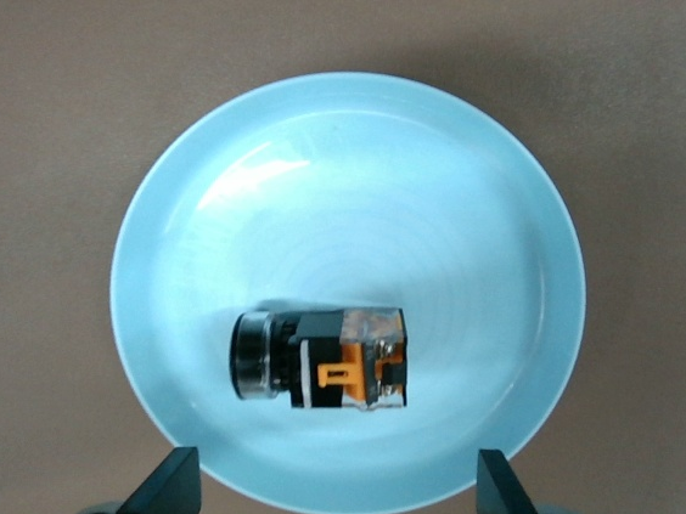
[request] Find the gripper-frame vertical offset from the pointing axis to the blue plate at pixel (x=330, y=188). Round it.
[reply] 10 centimeters up.
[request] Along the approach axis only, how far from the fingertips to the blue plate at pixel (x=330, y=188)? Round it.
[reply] 3 centimeters.
